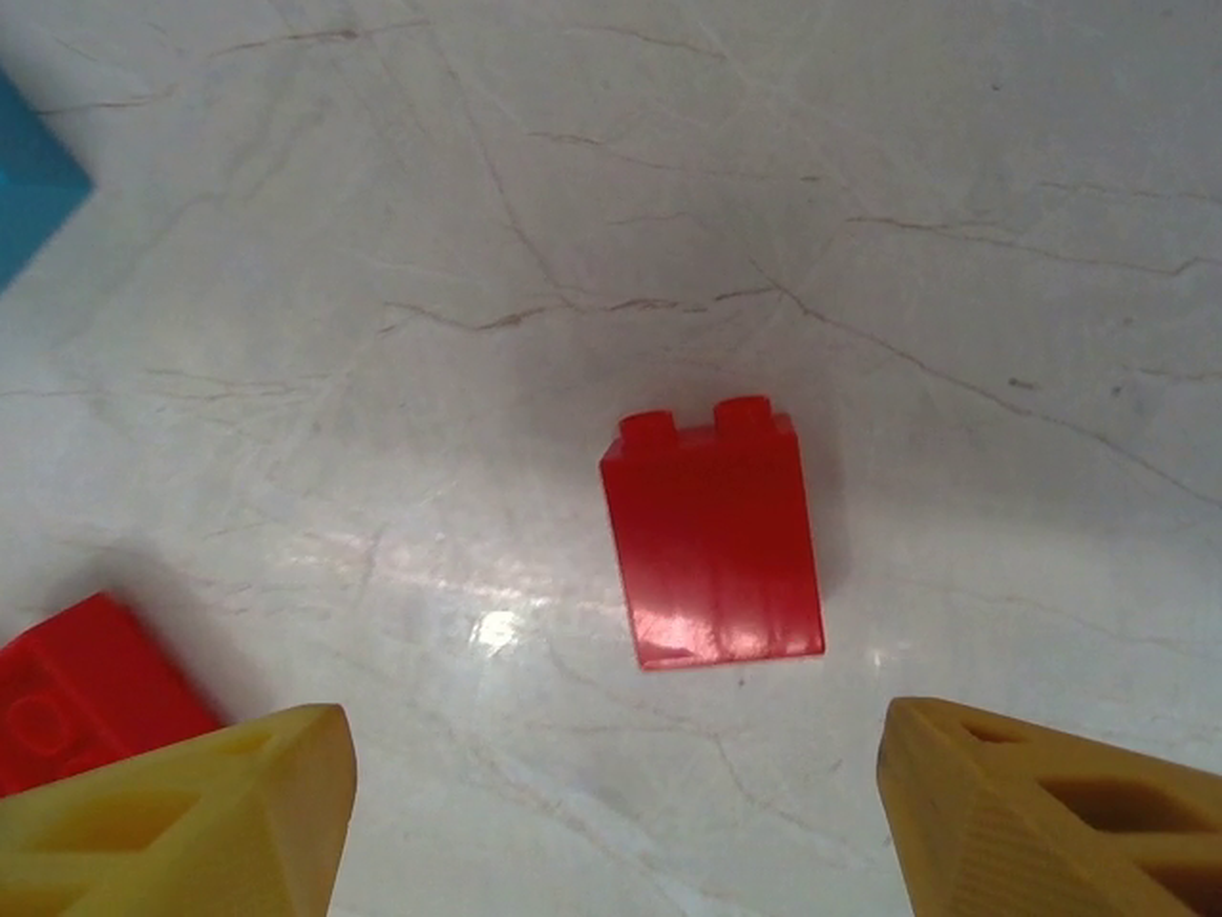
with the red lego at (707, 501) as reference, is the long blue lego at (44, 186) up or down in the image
up
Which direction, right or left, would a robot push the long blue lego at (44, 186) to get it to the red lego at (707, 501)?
right
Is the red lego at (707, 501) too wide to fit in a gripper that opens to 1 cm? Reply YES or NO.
YES
